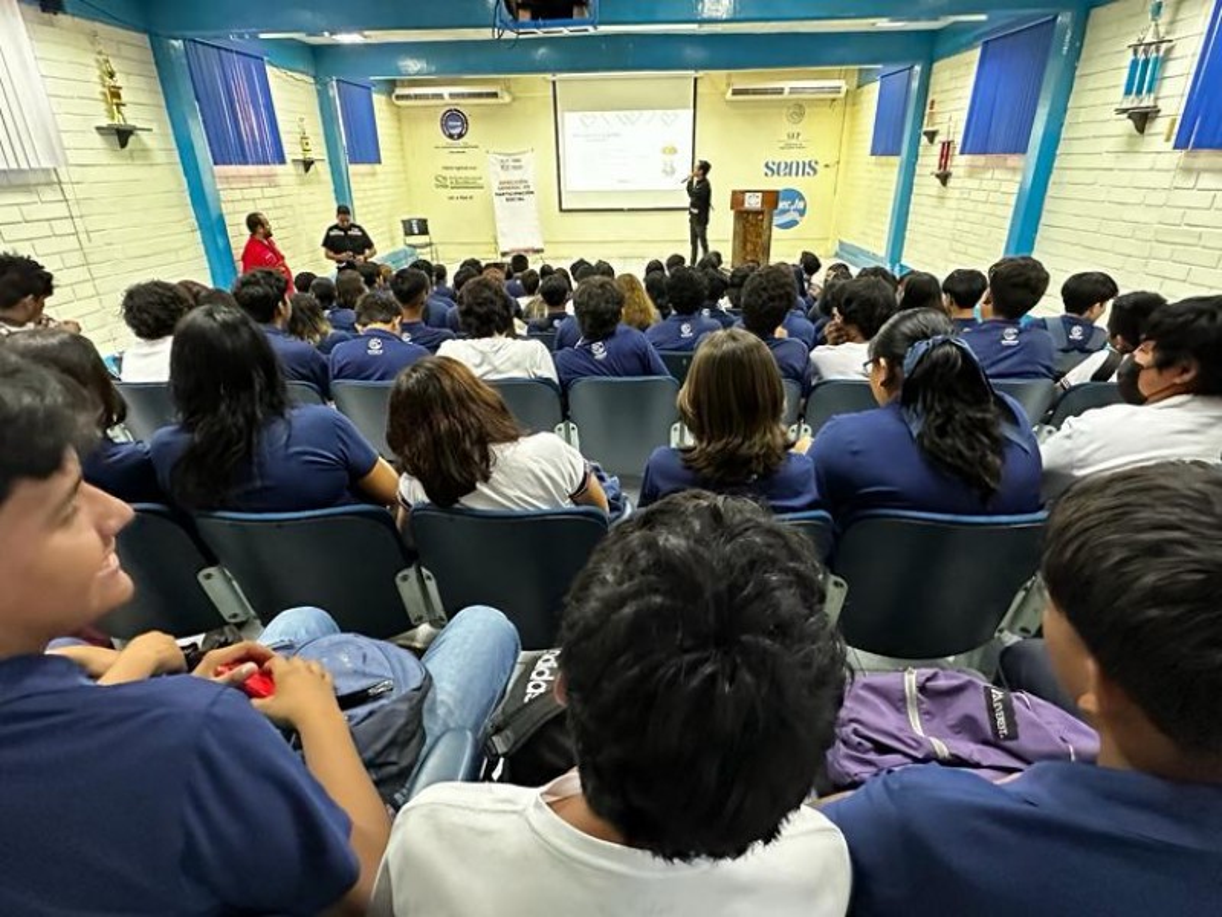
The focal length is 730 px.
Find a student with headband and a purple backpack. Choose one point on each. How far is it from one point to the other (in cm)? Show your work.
Student with headband: pixel (929, 431), depth ≈ 127.4 cm
Purple backpack: pixel (947, 728), depth ≈ 92.4 cm
Gap across the image ≈ 41.1 cm
Depth gap = 127.4 − 92.4 = 35.0 cm
Straight-line distance = √(gap across the image² + depth gap²) = √(41.1² + 35.0²) = 54.0 cm
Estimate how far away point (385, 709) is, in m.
0.915
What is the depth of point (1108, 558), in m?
0.622
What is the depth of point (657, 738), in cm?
54.5
